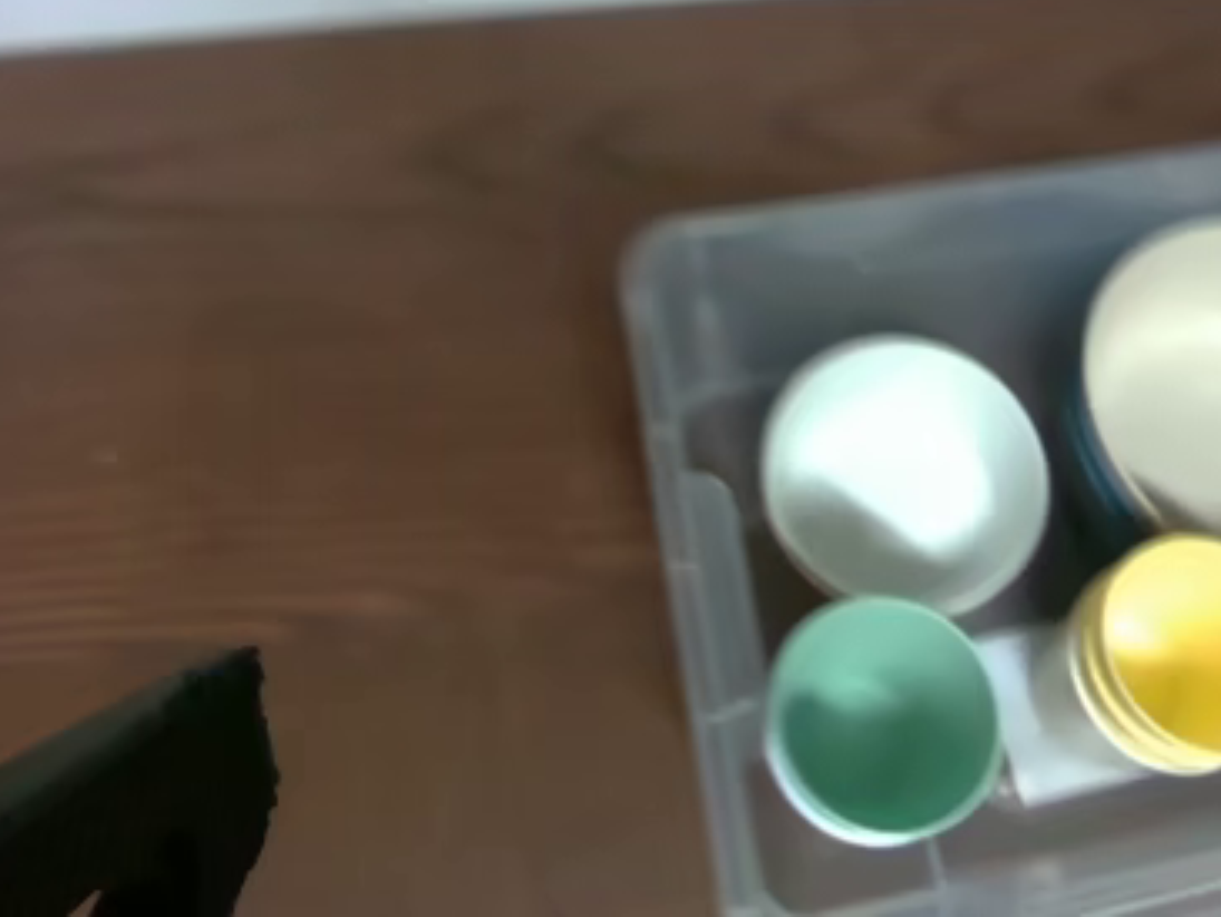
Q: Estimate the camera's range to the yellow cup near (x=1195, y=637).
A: That's 42.0cm.
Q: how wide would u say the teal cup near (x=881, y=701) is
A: Probably around 7.7cm.
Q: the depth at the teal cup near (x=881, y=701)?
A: It's 39.1cm away.
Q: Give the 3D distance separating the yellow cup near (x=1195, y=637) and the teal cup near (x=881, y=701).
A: Around 13.0cm.
